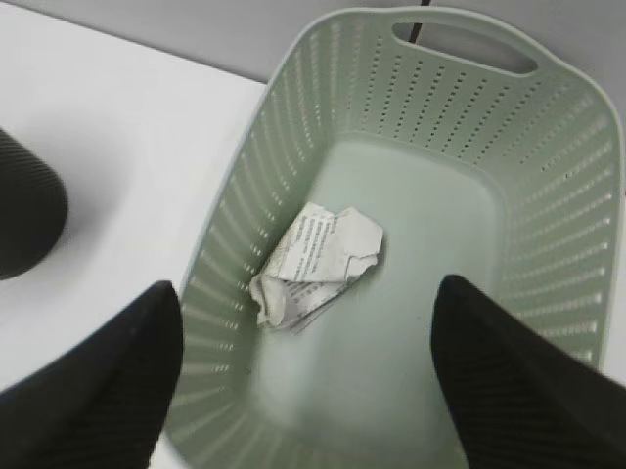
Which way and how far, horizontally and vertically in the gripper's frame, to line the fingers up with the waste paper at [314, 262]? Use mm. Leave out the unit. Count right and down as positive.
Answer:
(+4, +53)
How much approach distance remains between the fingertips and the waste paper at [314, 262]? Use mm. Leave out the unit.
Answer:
119
